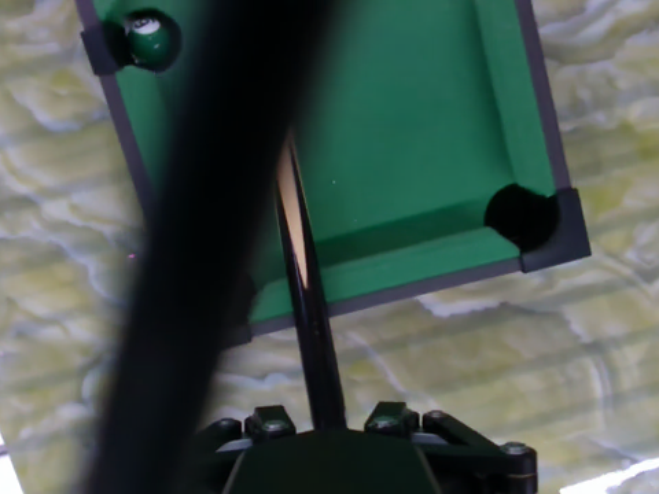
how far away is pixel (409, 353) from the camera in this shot Around 42.1 cm
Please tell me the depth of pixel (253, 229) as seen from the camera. Around 35.9 cm
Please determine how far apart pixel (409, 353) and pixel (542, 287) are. Around 10.0 cm
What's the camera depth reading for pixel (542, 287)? Around 41.6 cm
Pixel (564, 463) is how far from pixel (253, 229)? Around 27.5 cm
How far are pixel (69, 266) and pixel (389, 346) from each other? Around 21.9 cm
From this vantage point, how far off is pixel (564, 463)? Around 43.4 cm
